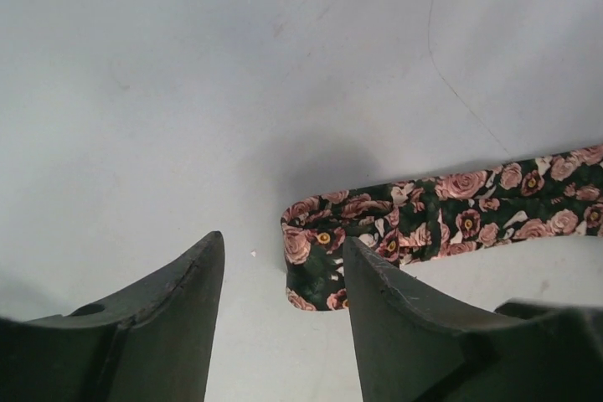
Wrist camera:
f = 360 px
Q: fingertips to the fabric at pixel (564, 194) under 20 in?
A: Yes
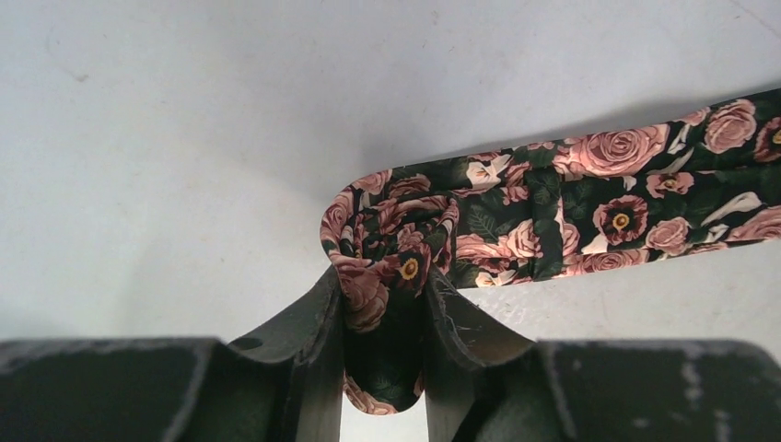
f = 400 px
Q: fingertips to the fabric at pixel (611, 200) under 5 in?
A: Yes
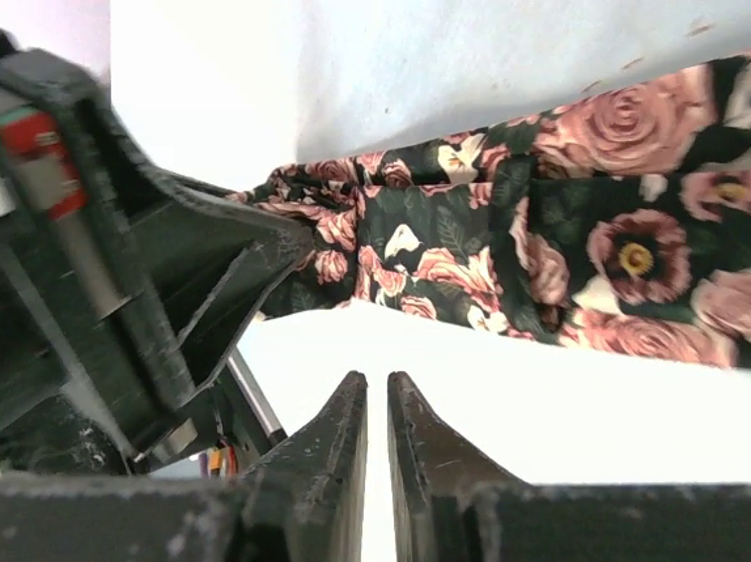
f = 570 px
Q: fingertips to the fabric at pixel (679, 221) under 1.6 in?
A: No
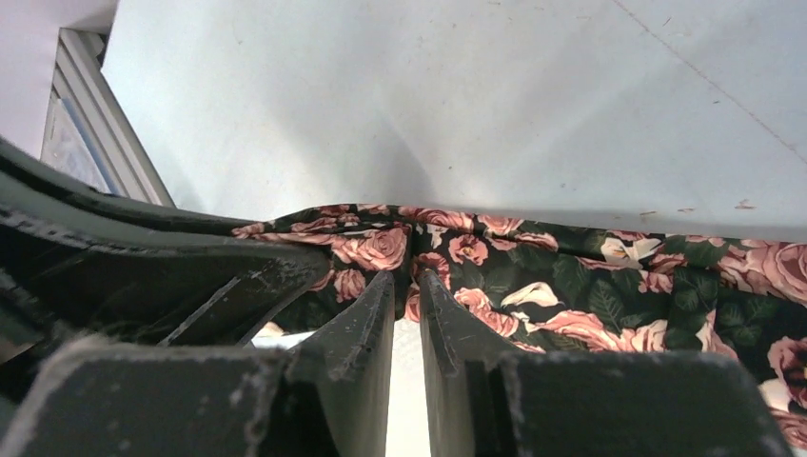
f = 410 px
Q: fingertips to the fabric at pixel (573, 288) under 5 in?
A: Yes
